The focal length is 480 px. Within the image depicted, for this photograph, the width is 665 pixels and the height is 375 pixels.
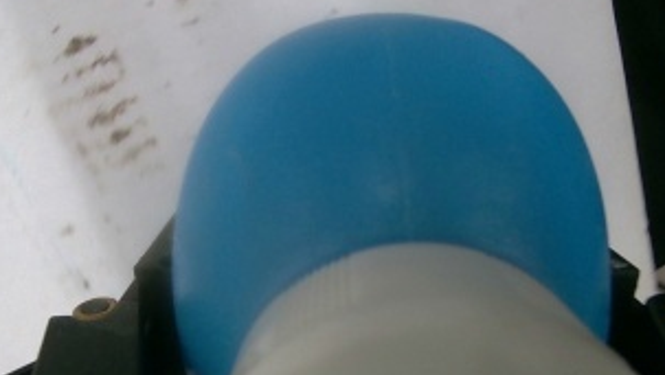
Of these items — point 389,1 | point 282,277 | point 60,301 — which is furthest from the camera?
point 60,301

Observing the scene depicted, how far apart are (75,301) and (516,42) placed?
0.26m

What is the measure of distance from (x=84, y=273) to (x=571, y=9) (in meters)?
0.28

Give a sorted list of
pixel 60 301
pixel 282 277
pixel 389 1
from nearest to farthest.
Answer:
pixel 282 277 → pixel 389 1 → pixel 60 301

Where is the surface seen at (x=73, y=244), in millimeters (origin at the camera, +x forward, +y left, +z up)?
(248, 138, -30)

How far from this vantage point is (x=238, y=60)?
22.4 centimetres

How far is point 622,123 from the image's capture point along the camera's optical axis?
23.6 centimetres

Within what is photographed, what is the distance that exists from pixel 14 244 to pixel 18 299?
0.03 metres

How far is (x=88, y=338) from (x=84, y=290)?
7.99 inches

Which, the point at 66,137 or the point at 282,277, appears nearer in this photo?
the point at 282,277

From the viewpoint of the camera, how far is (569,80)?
229 mm

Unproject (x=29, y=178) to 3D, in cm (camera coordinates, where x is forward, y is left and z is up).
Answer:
(23.8, 15.5, 0.5)

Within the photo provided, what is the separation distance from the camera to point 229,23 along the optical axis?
0.721 feet

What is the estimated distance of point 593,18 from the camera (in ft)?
0.73

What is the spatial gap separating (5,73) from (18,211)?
70 mm

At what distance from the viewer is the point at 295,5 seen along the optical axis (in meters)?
0.22

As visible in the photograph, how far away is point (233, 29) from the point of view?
221mm

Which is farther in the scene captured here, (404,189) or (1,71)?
(1,71)

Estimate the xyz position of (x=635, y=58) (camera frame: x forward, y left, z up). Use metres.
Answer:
(0.237, -0.147, 0.063)

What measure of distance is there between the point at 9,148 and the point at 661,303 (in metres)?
0.27

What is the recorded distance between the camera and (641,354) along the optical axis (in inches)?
3.39

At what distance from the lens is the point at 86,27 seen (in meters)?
0.22

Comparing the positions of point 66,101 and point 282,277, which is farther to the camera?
point 66,101
